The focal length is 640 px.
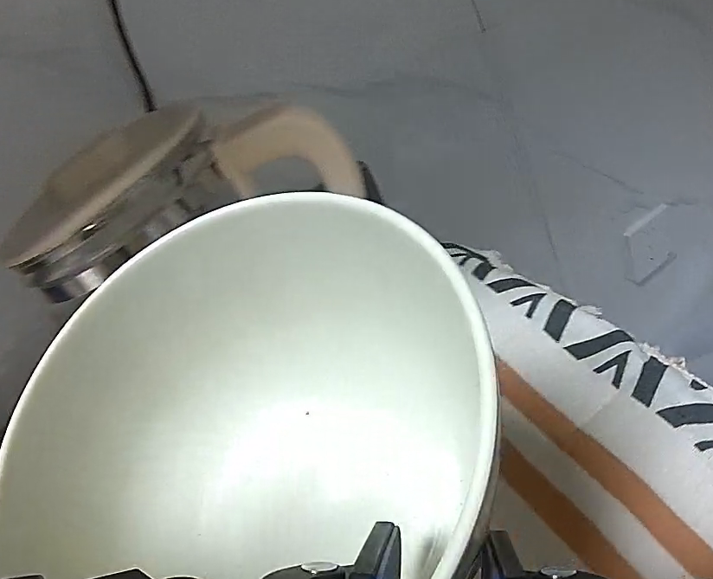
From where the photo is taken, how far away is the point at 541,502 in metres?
0.296

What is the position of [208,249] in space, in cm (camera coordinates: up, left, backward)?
(1.2, 4.4, -18.7)

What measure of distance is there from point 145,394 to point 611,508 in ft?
0.701

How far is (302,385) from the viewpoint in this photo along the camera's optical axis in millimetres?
196

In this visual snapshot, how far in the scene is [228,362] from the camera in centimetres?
19.6

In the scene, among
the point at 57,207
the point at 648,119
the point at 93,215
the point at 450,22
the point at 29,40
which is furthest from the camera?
the point at 648,119

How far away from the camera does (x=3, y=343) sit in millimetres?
493

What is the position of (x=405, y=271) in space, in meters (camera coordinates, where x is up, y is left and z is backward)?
(0.005, -0.012, -0.160)

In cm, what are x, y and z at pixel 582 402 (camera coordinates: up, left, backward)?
(-5.9, -12.2, -33.2)

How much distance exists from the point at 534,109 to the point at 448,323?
546mm

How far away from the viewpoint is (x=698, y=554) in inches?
9.45

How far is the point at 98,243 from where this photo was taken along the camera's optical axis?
12.69 inches

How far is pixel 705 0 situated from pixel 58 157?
28.73 inches

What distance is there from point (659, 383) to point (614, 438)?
0.134ft

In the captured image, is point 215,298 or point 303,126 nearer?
point 215,298

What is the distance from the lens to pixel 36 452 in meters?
0.170

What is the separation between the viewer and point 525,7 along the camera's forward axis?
1.897 ft

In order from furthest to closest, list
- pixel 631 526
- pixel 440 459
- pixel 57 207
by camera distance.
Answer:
pixel 57 207 → pixel 631 526 → pixel 440 459

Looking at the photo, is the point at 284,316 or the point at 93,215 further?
the point at 93,215

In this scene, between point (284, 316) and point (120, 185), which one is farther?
point (120, 185)

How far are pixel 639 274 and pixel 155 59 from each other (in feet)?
2.139

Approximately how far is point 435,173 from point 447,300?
0.489m

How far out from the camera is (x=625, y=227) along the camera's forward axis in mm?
759
